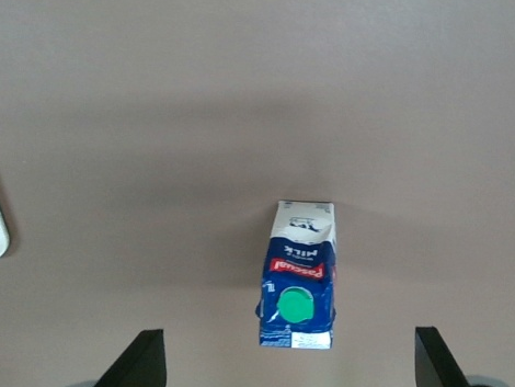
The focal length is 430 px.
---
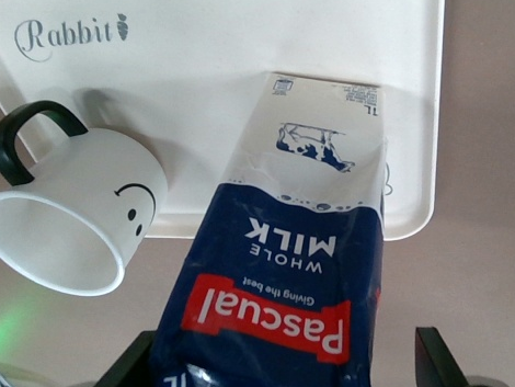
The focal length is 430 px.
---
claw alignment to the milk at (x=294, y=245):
Right 2 mm and up 35 mm.
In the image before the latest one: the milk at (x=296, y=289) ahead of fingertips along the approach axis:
233 mm.
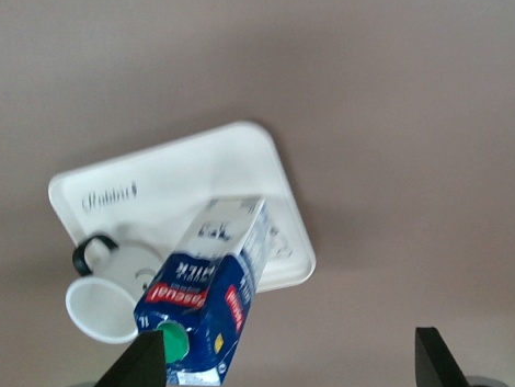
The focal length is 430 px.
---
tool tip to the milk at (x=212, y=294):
227 mm.
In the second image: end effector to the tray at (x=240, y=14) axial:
106 mm.
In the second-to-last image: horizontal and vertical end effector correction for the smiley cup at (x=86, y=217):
Left 127 mm and up 27 mm.
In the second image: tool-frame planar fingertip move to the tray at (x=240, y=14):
Left 34 mm and up 147 mm.
